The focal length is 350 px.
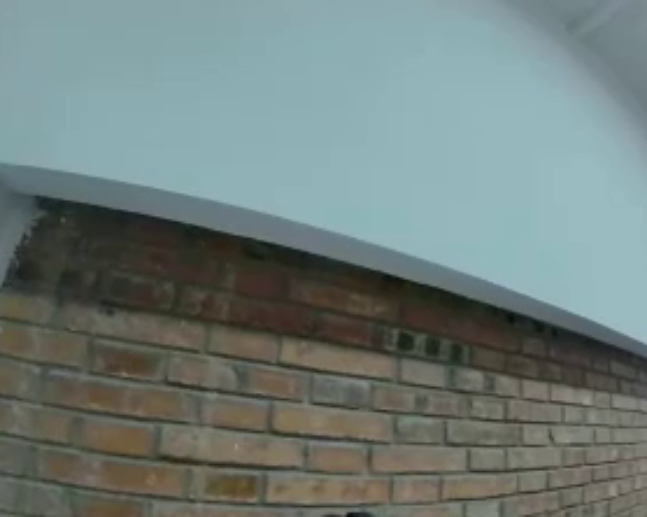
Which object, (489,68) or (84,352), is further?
(489,68)

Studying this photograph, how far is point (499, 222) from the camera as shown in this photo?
696mm

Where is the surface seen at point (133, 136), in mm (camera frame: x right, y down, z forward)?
(-267, -183, 482)

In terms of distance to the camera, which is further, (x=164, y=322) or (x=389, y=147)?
(x=389, y=147)

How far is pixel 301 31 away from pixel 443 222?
474 millimetres

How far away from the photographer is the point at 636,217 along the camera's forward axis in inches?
42.23

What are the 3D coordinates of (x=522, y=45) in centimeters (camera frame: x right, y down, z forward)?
(69.6, -81.7, 114.3)

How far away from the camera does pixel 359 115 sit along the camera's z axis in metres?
0.650

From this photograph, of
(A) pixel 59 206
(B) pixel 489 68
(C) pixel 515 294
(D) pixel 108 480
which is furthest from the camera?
(B) pixel 489 68

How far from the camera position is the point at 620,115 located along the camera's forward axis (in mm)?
1428

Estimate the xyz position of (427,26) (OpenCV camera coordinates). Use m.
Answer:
(0.263, -0.638, 0.890)

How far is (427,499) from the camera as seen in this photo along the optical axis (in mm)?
561

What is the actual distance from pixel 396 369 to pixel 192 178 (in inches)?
19.29

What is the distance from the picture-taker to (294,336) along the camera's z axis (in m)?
0.607

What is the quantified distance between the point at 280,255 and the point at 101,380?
371mm

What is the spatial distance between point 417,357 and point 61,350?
2.106 ft

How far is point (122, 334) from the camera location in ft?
1.681

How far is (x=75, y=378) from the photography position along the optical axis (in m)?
0.461

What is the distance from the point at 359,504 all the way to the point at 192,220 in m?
0.563

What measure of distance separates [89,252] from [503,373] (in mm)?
895

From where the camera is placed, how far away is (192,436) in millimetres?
484

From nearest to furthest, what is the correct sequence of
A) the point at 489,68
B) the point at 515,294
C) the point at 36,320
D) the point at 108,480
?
the point at 108,480 < the point at 36,320 < the point at 515,294 < the point at 489,68

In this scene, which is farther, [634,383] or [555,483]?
[634,383]
